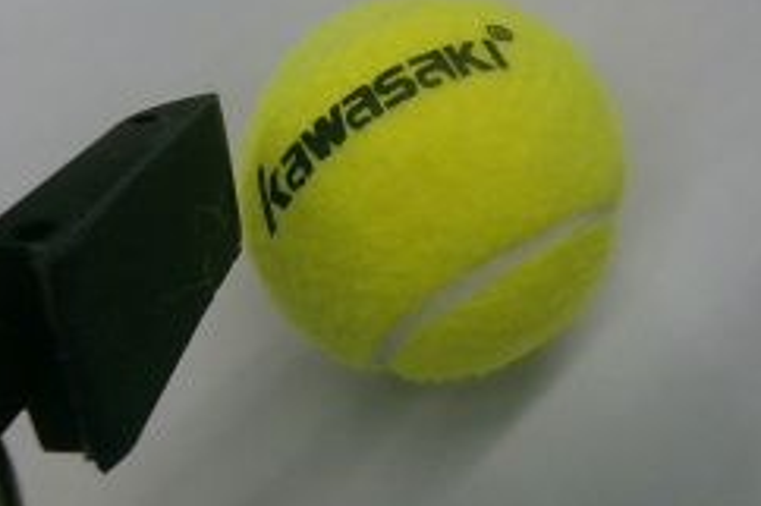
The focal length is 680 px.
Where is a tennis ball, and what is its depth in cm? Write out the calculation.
Location: (432, 161)
Edge pixels: (244, 150), (612, 219)
Size in pixels = √((612 - 244)² + (219 - 150)²) = 374 px
True size ≈ 5.5 cm
Distance from the camera = focal length · true size / size in pixels = 680 · 5.5 / 374 = 10.0 cm
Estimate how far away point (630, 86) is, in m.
0.17
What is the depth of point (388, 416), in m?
0.14
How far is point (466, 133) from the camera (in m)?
0.09
